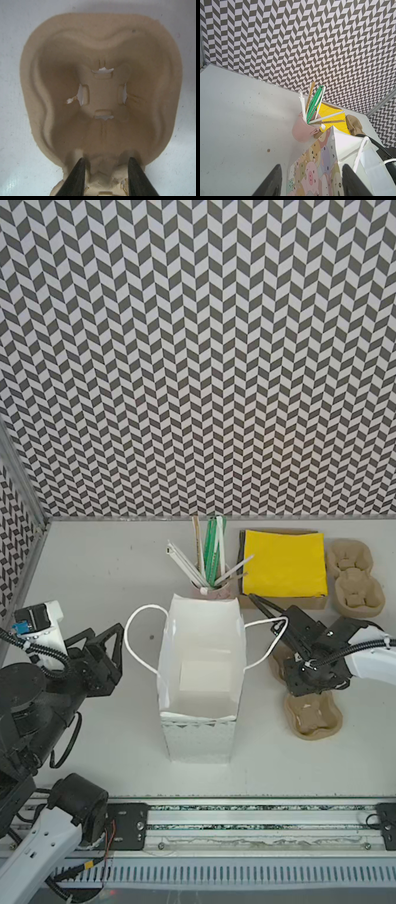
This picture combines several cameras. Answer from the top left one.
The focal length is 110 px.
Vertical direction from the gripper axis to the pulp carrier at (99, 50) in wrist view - up
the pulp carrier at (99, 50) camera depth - 3 inches
